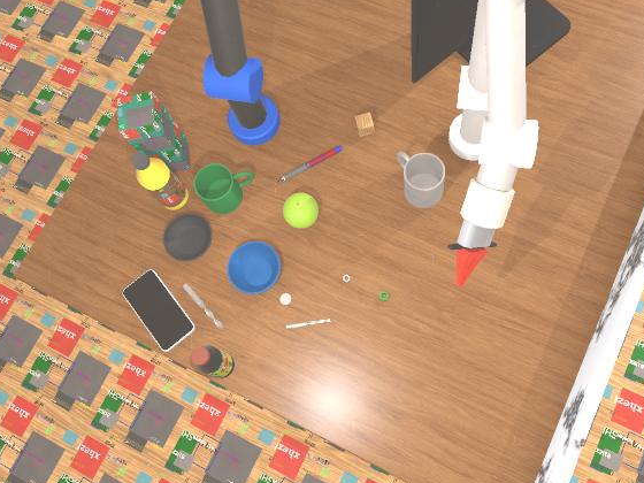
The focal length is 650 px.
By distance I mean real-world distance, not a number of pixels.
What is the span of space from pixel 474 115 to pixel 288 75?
0.450 metres

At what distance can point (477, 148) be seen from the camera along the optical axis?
1.268 metres

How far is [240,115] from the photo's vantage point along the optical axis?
51.11 inches

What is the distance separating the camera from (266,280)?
127.8cm

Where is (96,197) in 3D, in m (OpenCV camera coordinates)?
(-0.479, -0.094, 1.389)

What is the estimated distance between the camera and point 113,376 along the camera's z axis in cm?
212.9

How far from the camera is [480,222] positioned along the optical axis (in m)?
1.020

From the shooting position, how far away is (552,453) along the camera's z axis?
1.067m

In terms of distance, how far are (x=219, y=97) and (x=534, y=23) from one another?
2.245 ft

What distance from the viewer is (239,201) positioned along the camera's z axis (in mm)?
1334

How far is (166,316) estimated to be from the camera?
1.278 metres

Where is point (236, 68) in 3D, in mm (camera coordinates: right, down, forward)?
(-154, -311, 1172)

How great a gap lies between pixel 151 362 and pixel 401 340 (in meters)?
1.176

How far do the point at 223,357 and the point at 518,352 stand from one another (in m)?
0.536

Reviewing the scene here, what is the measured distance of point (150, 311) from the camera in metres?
1.287

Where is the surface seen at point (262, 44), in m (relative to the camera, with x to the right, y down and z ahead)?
(-0.132, -0.439, 1.450)

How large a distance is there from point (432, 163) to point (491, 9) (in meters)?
0.390

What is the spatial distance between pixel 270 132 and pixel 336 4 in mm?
352
